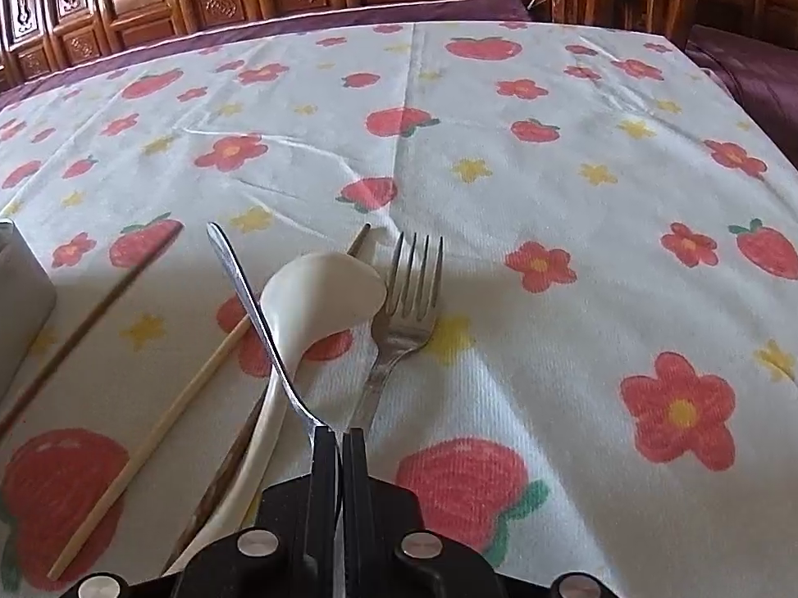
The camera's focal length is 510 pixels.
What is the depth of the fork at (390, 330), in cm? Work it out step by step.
Real span ~ 2.6 cm
Edges: (370, 324), (427, 342)
Span in the image = sqrt((427 - 370)**2 + (342 - 324)**2) = 60 px
Distance = focal length * real span / span in the image = 510 * 2.6 / 60 = 22.1 cm
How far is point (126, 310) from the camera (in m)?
0.259
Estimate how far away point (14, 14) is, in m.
1.183
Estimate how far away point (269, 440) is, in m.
0.188
